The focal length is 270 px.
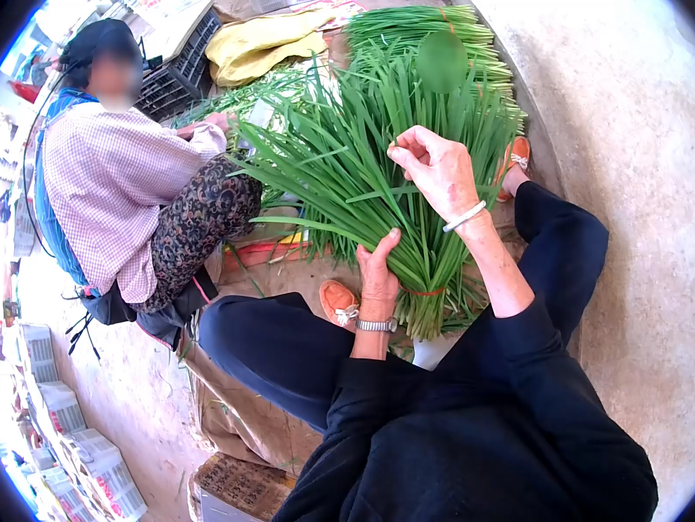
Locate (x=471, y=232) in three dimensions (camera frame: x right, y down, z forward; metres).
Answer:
(0.129, -0.030, 0.257)

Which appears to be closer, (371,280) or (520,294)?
(520,294)

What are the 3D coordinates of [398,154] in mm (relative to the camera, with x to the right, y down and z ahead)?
(59, -125, 290)

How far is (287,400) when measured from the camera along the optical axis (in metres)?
0.344

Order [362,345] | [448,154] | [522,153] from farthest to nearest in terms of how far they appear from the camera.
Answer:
[522,153] > [362,345] > [448,154]

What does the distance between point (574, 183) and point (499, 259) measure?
0.523 meters

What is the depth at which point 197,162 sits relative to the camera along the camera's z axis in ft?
1.560

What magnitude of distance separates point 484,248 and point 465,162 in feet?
0.315

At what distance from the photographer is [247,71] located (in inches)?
30.16

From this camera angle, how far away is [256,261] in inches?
30.97

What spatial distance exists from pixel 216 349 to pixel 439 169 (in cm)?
35.6

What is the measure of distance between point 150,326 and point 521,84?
1.364 meters

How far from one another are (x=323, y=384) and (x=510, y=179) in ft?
2.229

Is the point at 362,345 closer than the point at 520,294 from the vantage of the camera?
No

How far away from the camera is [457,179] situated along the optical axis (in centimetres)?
25.1

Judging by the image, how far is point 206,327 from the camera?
12.50 inches

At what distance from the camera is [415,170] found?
275 mm

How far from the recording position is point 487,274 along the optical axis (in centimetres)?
27.3

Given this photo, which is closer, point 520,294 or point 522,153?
point 520,294

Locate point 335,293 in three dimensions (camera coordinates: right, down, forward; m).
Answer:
(-0.033, 0.090, 0.723)

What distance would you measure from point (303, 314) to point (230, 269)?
20.51 inches

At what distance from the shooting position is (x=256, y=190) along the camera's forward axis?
417mm

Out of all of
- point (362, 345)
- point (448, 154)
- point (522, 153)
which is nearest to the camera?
point (448, 154)
